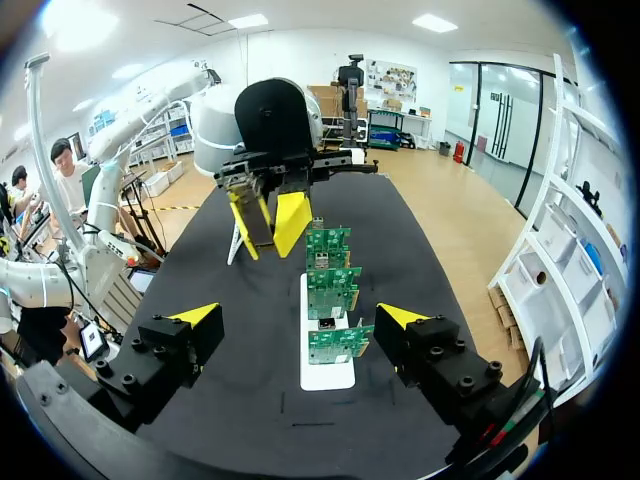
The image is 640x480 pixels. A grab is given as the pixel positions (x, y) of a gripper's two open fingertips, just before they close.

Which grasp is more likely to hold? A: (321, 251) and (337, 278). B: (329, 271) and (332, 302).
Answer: B

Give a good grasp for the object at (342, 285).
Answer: [[300, 285], [365, 287]]

